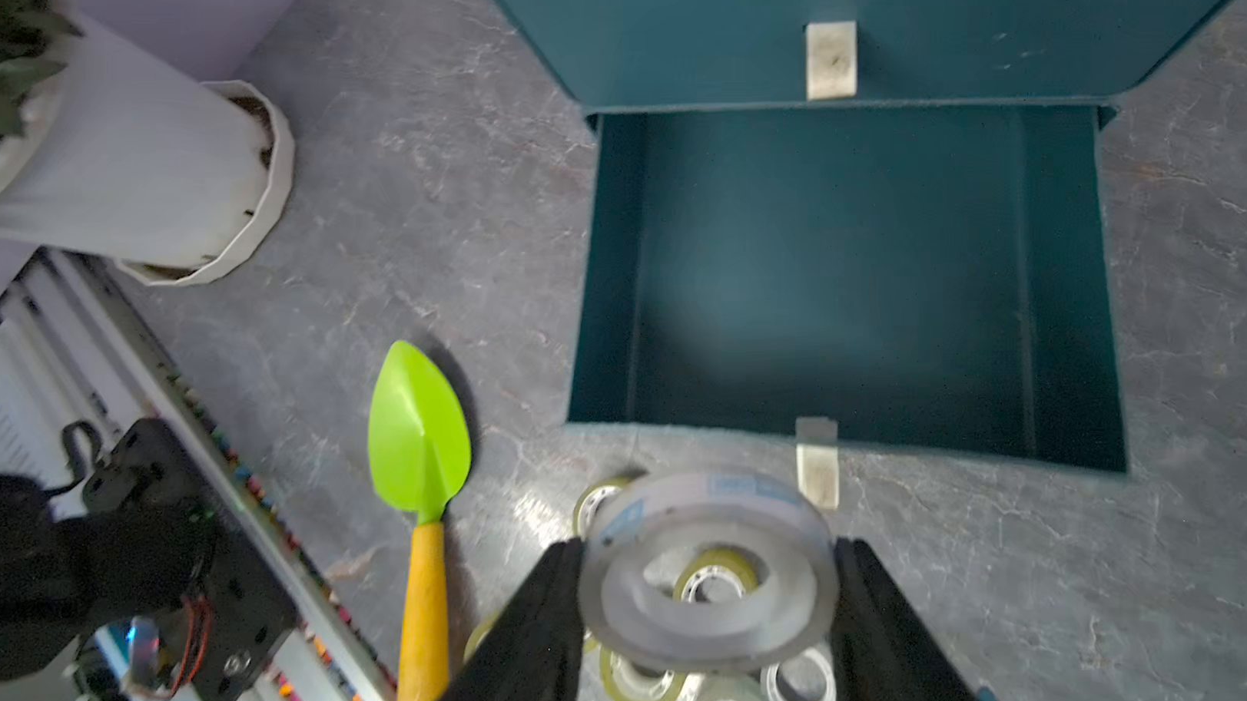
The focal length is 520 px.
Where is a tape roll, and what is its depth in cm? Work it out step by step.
Pixel: (643, 616)
Opposite edges: (583, 569), (835, 572)
Apparent size = sqrt((835 - 583)^2 + (572 - 569)^2) = 252 px
True size ≈ 4.0 cm
Distance from the camera = focal length * true size / apparent size = 520 * 4.0 / 252 = 8.3 cm
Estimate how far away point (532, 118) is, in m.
0.380
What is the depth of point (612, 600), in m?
0.085
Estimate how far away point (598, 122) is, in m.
0.203
